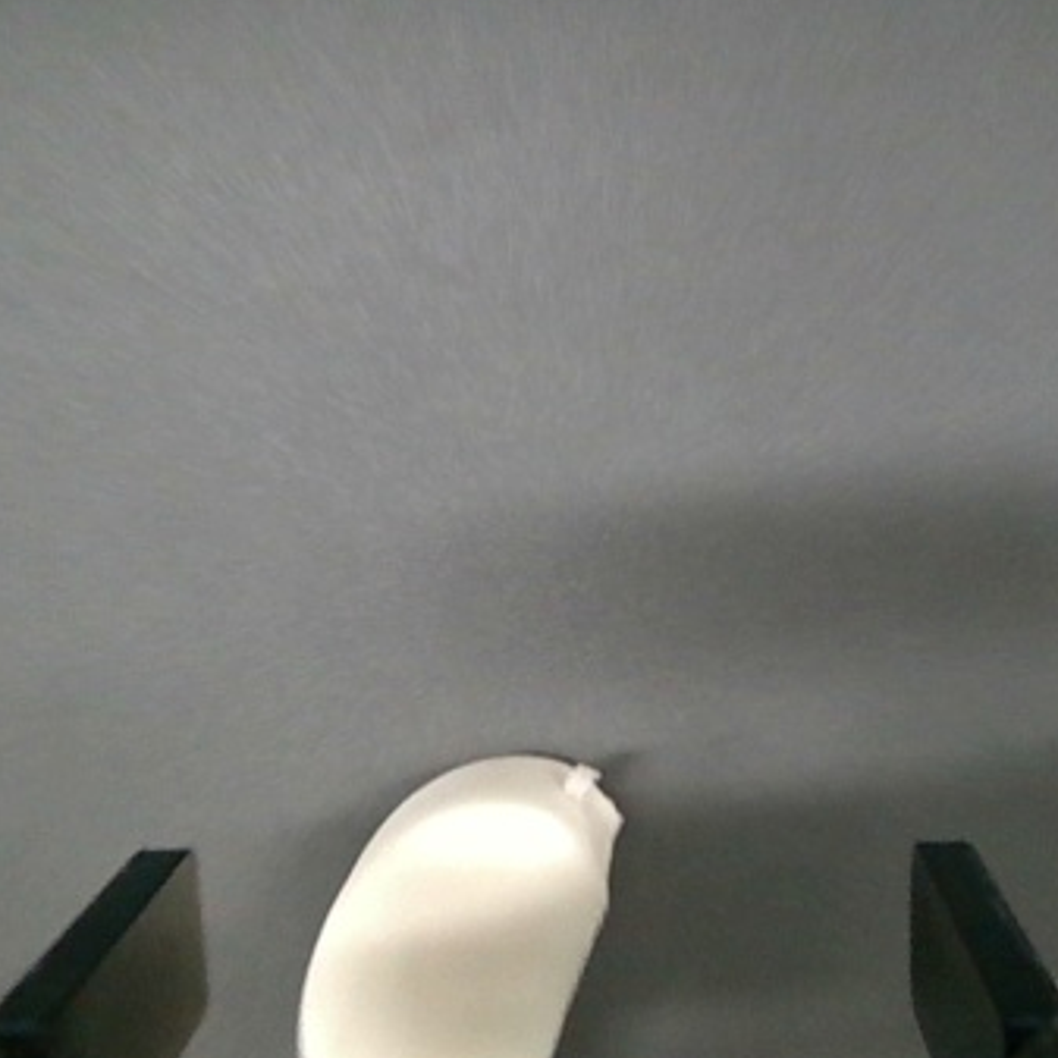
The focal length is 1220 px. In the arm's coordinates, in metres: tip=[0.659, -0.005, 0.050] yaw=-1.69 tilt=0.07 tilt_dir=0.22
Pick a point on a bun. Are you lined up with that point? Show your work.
Bun: at (456, 974)
Going straight down, the gripper lands at: (581, 835)
Error right in the picture: about -0.019 m
Error up in the picture: about -0.018 m
Picture right, in the arm's axes = (cos(yaw), sin(yaw)) = (cos(-1.69), sin(-1.69)) = (-0.119, -0.993)
Picture up, in the arm's axes = (-sin(yaw), cos(yaw)) = (0.993, -0.119)
Move = error right * picture right + error up * picture up = -0.019 * (-0.119, -0.993) + (-0.018) * (0.993, -0.119) = (-0.016, 0.021) m
Goal = tip + move = (0.659, -0.005) + (-0.016, 0.021) = (0.643, 0.016) m
Length of the move = sqrt((-0.016)^2 + 0.021^2) = 0.026 m
Lined up (within 0.02 m)? 0.026 >= 0.02, so no
